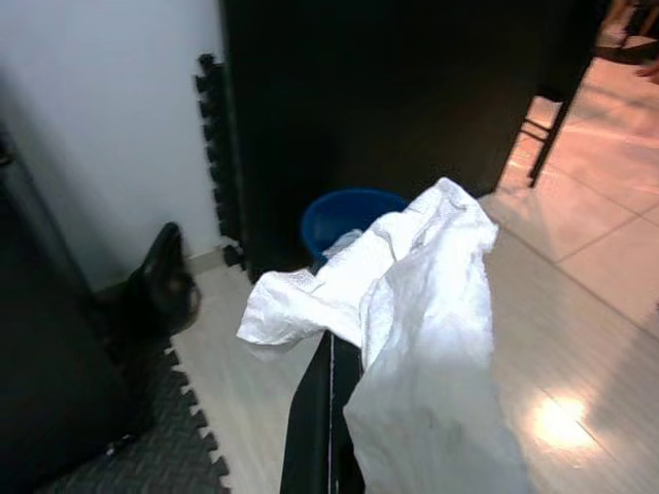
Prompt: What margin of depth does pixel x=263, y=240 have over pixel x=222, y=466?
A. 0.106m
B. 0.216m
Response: B

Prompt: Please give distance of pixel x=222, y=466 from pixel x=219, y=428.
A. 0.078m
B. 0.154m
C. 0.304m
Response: A

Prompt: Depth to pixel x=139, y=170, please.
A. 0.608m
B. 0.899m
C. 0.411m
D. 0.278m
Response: B

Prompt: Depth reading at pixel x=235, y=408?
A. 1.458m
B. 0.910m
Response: B

